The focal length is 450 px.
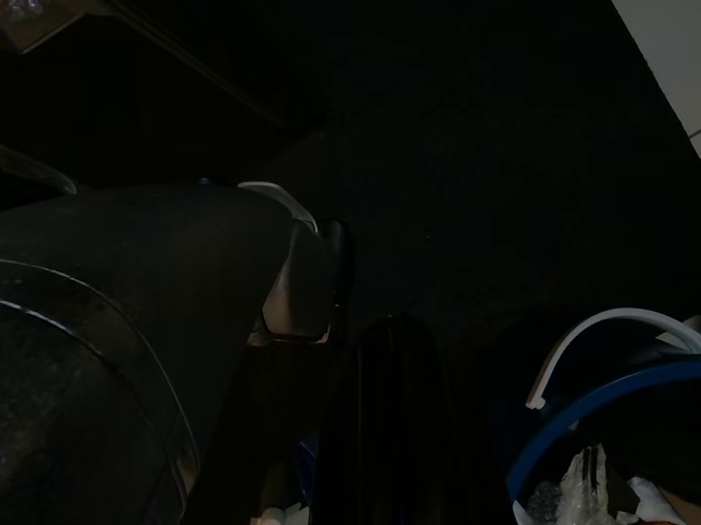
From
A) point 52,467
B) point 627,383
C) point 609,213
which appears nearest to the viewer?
point 52,467

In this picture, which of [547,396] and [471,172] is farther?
[471,172]

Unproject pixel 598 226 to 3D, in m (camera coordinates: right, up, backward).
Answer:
(0.330, 0.039, -0.587)

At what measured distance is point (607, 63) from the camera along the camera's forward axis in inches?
23.33

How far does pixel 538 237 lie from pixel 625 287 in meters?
0.126

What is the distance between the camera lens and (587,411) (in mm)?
322

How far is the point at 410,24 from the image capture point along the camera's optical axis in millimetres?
635

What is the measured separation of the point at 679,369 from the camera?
32.0 centimetres

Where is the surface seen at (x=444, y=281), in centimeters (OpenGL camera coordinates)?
(13.3, -3.5, -62.9)

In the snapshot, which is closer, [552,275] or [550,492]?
[550,492]

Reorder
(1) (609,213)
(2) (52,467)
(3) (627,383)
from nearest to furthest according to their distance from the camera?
1. (2) (52,467)
2. (3) (627,383)
3. (1) (609,213)

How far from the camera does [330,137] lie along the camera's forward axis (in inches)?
25.91

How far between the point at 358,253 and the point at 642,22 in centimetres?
48.6

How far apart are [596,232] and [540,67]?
9.34 inches

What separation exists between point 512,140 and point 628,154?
14.9 cm

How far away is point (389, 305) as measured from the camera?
649 millimetres

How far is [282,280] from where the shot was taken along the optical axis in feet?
0.946

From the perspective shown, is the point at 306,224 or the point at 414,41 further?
the point at 414,41

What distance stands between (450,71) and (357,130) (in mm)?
153

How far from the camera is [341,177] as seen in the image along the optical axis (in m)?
0.657

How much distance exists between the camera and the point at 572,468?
34.8 centimetres

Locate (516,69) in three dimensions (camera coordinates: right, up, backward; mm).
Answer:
(229, 258, -610)

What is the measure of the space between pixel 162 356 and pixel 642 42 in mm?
709
